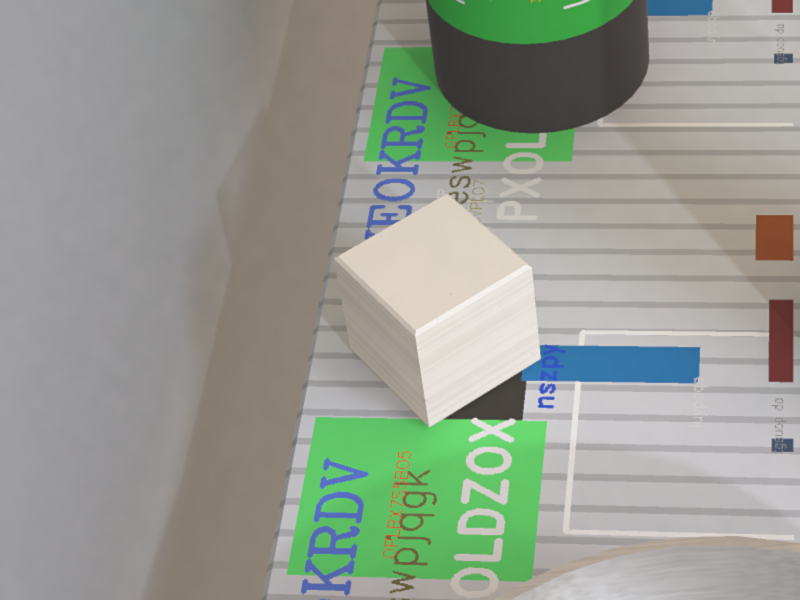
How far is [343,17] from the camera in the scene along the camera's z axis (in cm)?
101.1

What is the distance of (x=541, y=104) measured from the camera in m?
0.767

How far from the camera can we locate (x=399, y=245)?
0.685m

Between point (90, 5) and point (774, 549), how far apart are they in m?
0.240

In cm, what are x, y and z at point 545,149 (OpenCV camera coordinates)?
(4.9, -5.1, 77.0)

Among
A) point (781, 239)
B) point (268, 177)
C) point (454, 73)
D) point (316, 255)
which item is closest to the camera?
point (781, 239)

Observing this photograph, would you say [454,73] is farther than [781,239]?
Yes

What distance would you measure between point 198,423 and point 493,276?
13.8 centimetres

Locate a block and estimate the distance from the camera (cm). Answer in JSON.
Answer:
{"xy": [439, 308], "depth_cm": 66.5}

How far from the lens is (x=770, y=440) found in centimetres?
67.2

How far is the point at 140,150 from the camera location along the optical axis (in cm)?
68.6

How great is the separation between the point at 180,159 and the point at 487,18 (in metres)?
0.111

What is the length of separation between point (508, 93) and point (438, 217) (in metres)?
0.090

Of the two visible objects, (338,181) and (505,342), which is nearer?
(505,342)

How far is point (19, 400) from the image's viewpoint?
577mm

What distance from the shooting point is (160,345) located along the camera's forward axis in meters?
0.710

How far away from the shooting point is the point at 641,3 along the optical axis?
76.6 cm

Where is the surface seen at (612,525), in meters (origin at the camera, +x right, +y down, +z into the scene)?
(0.062, 0.065, 0.657)
